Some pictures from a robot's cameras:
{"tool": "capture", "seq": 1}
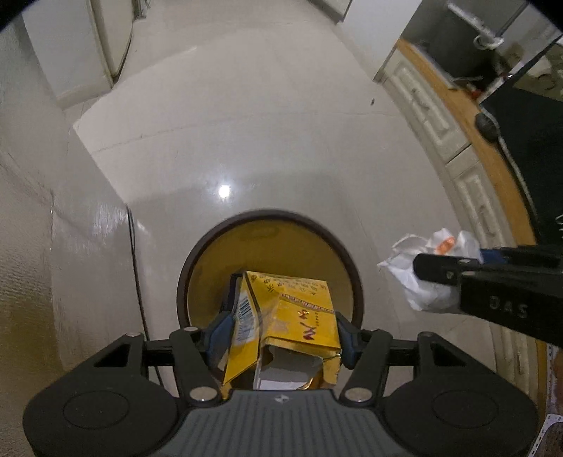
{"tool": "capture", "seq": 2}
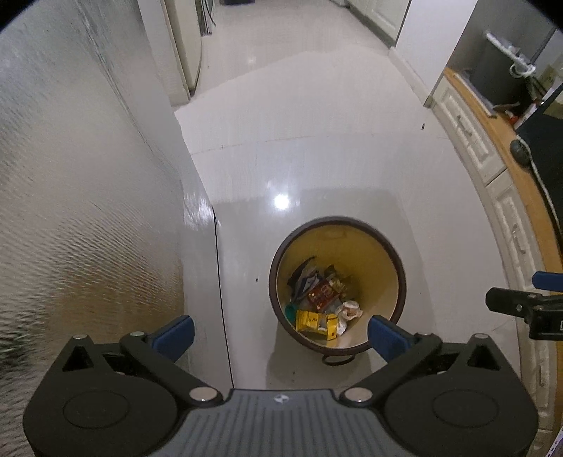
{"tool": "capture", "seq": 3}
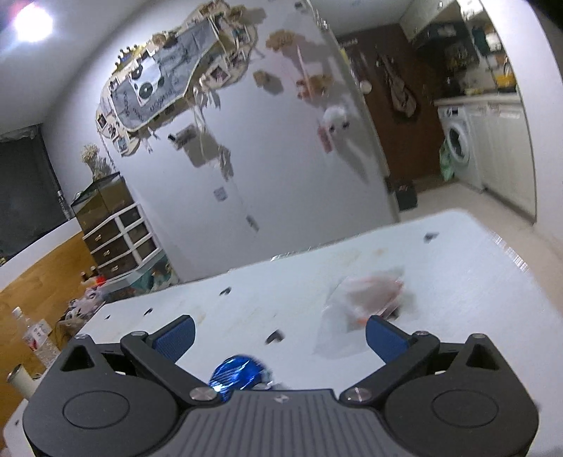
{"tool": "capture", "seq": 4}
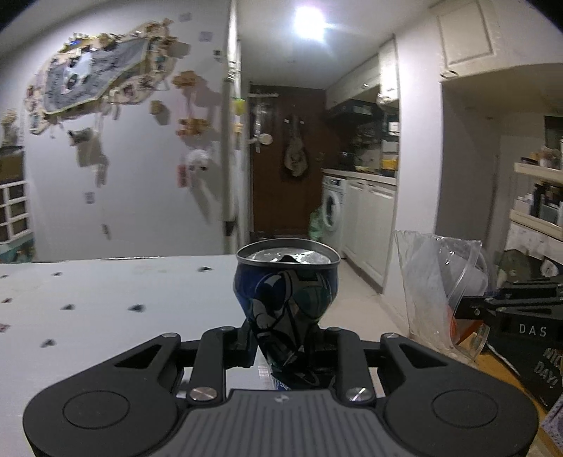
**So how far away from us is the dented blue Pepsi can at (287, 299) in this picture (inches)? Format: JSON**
{"answer_in": 4.0}

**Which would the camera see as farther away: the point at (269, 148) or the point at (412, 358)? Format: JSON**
{"answer": "point at (269, 148)"}

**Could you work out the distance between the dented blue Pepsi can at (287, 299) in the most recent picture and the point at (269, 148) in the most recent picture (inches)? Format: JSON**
{"answer_in": 125.3}

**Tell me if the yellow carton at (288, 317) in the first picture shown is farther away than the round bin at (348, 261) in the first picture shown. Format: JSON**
{"answer": false}

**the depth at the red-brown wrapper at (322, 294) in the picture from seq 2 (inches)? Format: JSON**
{"answer_in": 24.1}

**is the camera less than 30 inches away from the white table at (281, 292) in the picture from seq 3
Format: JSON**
{"answer": true}

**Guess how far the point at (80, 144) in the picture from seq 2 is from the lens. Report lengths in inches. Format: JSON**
{"answer_in": 4.9}

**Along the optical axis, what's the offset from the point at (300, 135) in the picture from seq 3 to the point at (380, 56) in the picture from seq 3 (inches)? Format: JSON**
{"answer_in": 48.7}

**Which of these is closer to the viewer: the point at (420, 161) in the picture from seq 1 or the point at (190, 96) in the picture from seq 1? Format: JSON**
{"answer": "point at (190, 96) in the picture from seq 1"}

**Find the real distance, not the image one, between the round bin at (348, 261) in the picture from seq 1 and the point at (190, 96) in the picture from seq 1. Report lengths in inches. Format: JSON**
{"answer_in": 29.0}

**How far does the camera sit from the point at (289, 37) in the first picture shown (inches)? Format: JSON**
{"answer_in": 35.5}

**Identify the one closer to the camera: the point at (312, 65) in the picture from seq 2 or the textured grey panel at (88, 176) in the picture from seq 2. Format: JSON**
{"answer": "textured grey panel at (88, 176) in the picture from seq 2"}

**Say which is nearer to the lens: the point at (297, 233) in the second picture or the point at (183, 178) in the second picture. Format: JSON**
{"answer": "point at (183, 178) in the second picture"}

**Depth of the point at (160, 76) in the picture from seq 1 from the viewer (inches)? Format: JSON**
{"answer_in": 28.0}

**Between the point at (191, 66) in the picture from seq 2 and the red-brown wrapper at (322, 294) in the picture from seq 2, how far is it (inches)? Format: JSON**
{"answer_in": 40.2}

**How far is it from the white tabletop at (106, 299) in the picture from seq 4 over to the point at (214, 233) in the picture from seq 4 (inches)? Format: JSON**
{"answer_in": 29.9}

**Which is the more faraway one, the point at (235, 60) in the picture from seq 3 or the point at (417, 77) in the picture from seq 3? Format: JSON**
{"answer": "point at (417, 77) in the picture from seq 3"}

